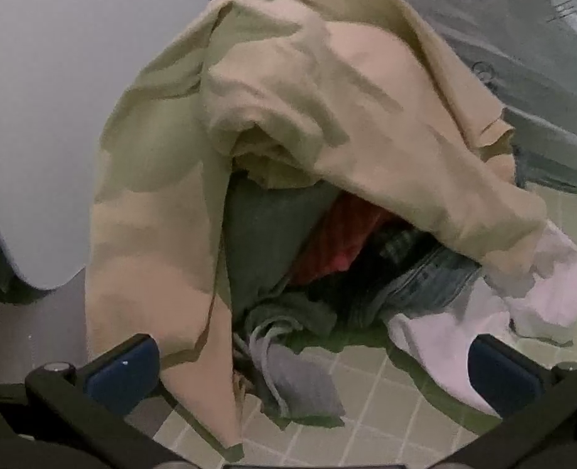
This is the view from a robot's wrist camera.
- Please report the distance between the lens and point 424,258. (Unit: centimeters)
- The camera sees point 424,258 at a depth of 37.5 centimeters.
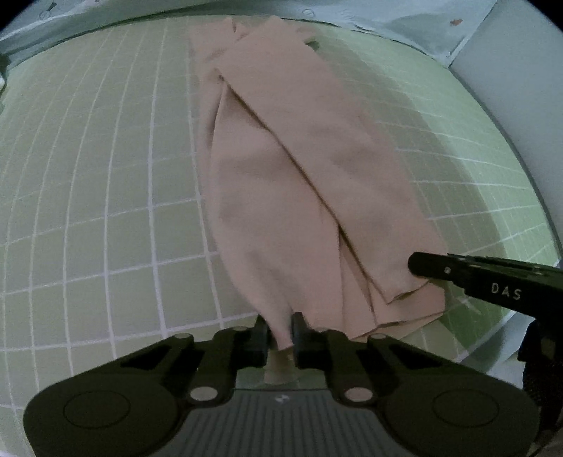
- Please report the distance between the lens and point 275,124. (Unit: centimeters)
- The camera sees point 275,124 at a depth of 20.5 centimeters.
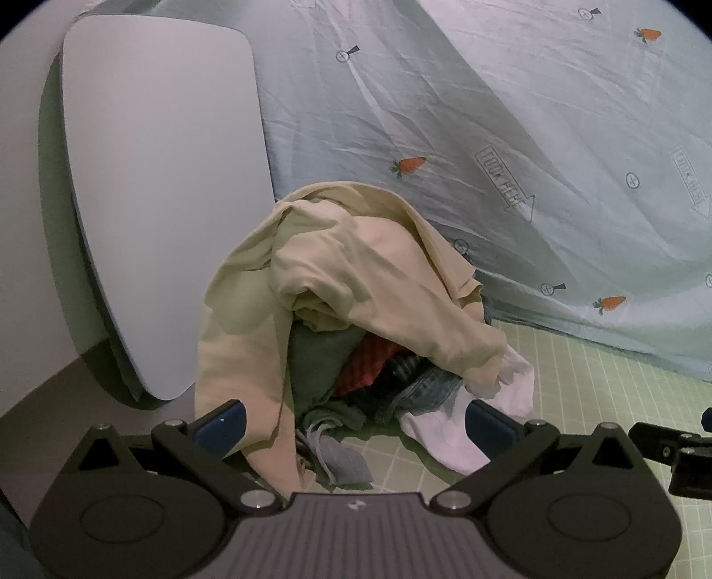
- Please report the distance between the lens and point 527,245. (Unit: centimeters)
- The camera sees point 527,245 at a depth of 55.1 centimeters.
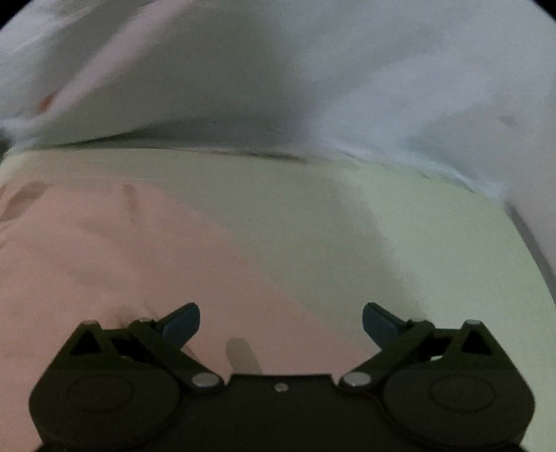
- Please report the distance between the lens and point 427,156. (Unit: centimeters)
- The camera sees point 427,156 at a depth of 37.7 centimeters.
